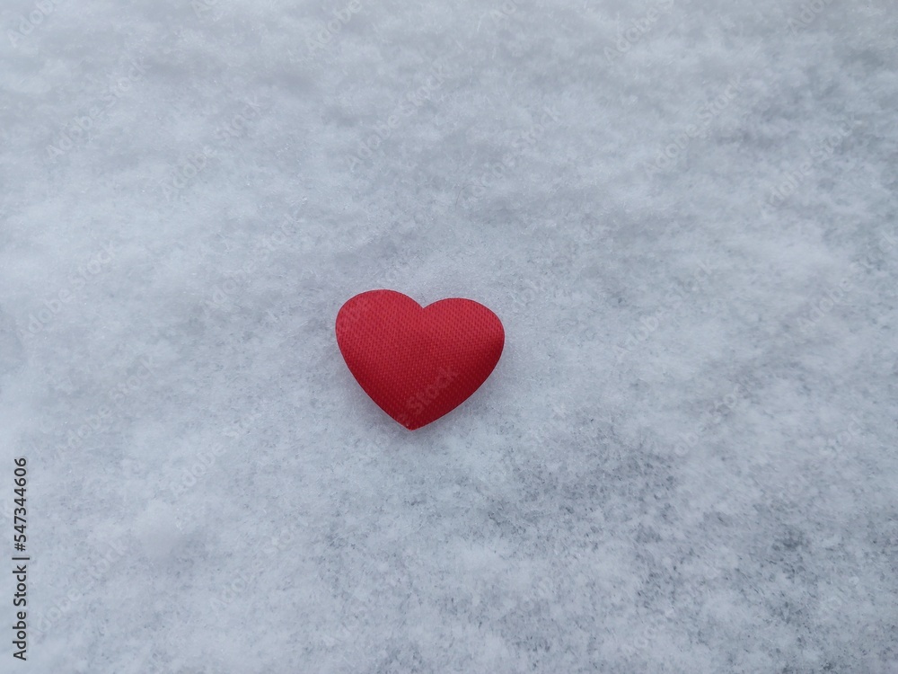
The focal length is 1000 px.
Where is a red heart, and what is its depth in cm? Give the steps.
Pixel: (418, 351)
Endpoints: (337, 341), (497, 362)
Apparent span = √((497 - 337)² + (362 - 341)²) = 161 px
Real span ≈ 3.3 cm
Depth = focal length × real span / apparent span = 1000 × 3.3 / 161 = 20.5 cm
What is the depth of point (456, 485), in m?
0.210
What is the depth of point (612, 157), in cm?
21.6
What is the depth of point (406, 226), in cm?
21.7
